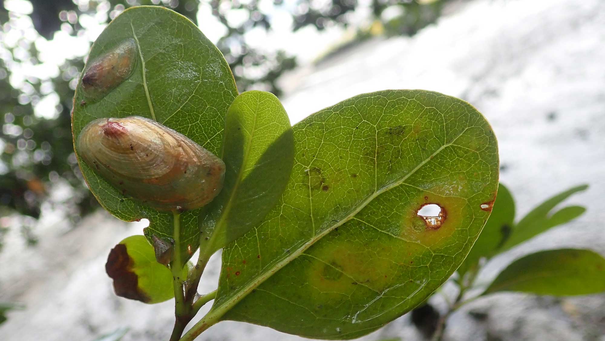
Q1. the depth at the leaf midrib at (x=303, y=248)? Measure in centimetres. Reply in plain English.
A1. The leaf midrib at (x=303, y=248) appears at a camera distance of 9.6 centimetres.

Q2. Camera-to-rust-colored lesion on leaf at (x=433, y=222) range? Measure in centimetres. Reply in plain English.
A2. From the lens, the rust-colored lesion on leaf at (x=433, y=222) is about 9.5 centimetres away.

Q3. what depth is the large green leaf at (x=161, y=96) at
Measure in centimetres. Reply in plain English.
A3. In camera coordinates, the large green leaf at (x=161, y=96) has a depth of 9.8 centimetres.

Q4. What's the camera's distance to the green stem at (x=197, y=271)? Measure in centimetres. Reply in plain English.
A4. The estimated depth of the green stem at (x=197, y=271) from the camera is 9.6 centimetres.

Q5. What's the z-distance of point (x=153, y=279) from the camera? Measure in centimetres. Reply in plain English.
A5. The z-distance from the camera to point (x=153, y=279) is 11.2 centimetres.

